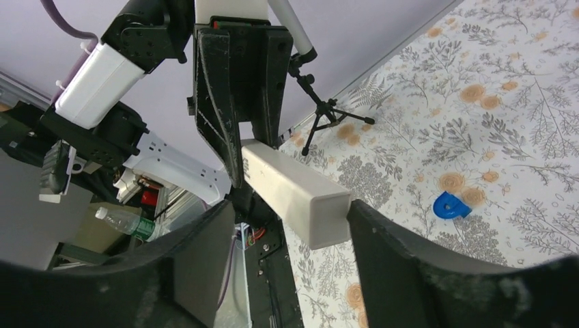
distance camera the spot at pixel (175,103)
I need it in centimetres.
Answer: 81.2 cm
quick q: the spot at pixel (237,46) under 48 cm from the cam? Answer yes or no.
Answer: Yes
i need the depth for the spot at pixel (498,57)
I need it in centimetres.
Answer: 53.5 cm
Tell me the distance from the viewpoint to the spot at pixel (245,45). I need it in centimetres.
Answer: 24.1 cm
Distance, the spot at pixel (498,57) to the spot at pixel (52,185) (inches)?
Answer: 41.0 in
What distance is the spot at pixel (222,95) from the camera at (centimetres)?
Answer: 23.2 cm
